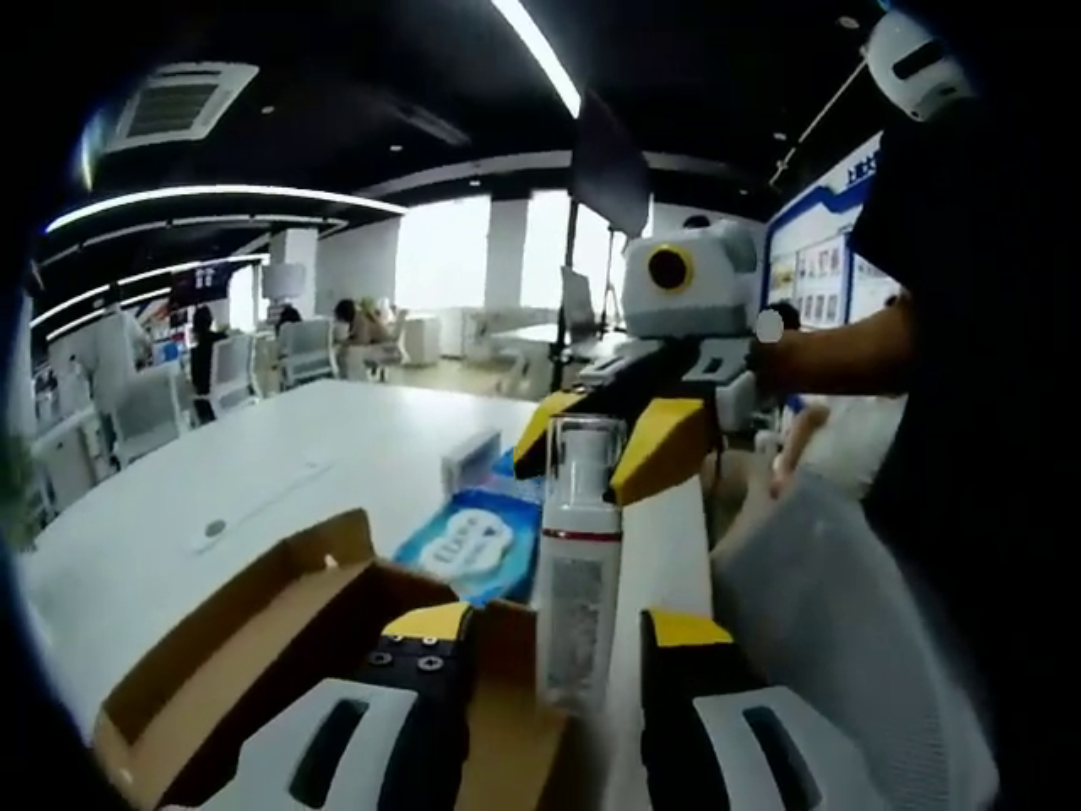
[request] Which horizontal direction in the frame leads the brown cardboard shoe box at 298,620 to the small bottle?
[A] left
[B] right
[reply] B
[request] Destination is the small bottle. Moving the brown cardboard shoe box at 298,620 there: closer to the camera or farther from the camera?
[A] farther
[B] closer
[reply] B
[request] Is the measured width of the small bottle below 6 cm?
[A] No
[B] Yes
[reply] B
